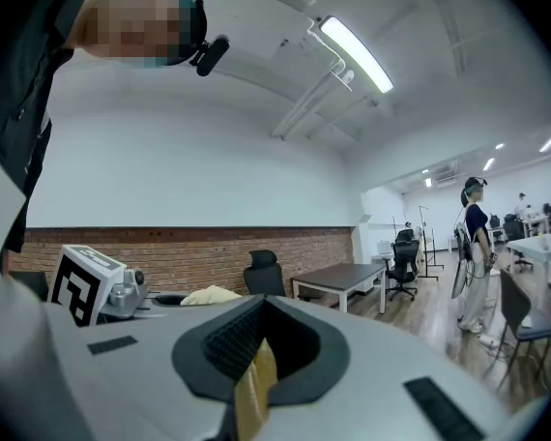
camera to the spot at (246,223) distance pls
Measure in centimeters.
148.9
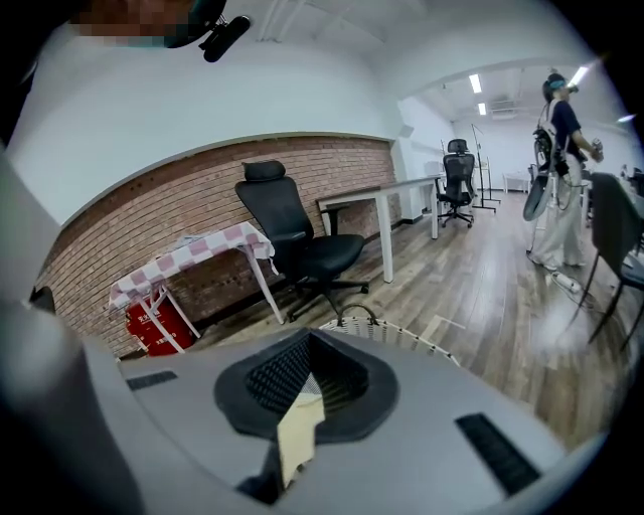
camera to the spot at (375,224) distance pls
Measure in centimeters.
204.8
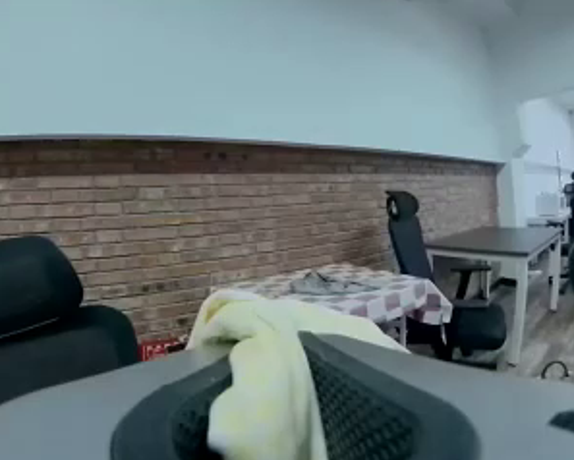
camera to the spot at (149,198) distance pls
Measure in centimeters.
117.7
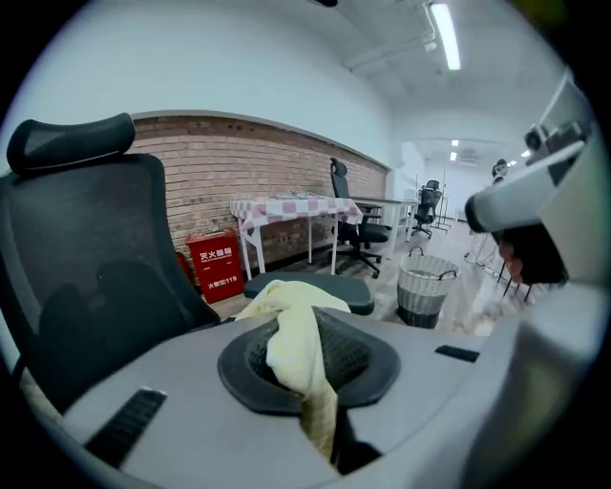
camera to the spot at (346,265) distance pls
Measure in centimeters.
157.1
